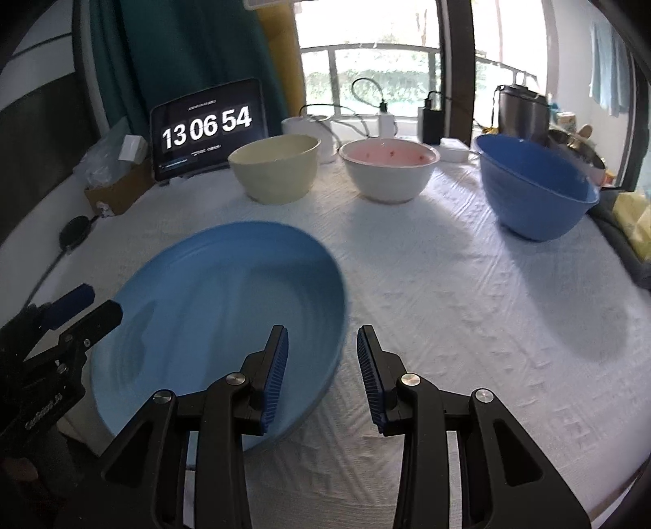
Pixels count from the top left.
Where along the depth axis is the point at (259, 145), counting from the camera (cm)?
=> It's about 32.5 centimetres away.
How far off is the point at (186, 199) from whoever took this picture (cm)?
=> Its depth is about 35.4 centimetres.
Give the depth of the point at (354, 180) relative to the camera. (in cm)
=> Its depth is about 27.3 centimetres.
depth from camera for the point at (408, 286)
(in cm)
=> It's 19.1 centimetres away.
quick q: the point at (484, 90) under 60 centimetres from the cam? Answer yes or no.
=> no
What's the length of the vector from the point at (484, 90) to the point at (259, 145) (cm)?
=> About 214.7 centimetres, straight-line.
